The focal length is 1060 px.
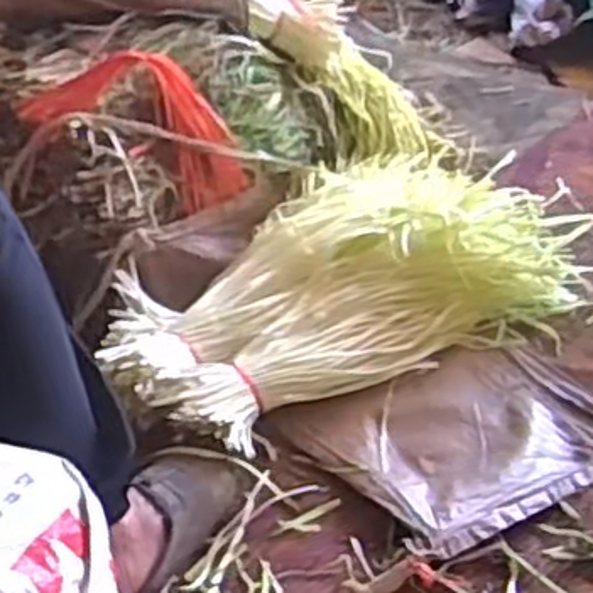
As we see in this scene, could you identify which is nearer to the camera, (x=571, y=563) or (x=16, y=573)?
(x=16, y=573)

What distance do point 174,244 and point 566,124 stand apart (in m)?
0.80

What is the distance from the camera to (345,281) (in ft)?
4.27

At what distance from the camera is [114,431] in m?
1.04

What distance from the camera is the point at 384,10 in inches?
91.04

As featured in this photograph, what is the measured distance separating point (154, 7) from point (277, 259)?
1.241 ft

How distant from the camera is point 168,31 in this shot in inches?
57.73

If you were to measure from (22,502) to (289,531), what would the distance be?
36.2 centimetres

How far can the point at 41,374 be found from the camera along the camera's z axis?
0.99 meters

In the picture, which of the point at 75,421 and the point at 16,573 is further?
the point at 75,421

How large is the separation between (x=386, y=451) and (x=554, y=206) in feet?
1.83

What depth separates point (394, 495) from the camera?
114.9cm

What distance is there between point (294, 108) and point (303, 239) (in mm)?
271

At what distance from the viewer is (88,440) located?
1.01 metres

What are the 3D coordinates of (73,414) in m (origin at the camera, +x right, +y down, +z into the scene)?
(-0.209, 0.113, 1.010)

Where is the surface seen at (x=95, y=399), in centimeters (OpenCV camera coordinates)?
(-19.5, 10.2, 104.5)

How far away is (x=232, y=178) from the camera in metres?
1.44

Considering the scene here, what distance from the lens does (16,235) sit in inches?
38.64

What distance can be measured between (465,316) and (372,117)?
1.304 ft

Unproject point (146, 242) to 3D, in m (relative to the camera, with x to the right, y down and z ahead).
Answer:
(-0.179, -0.061, 1.316)
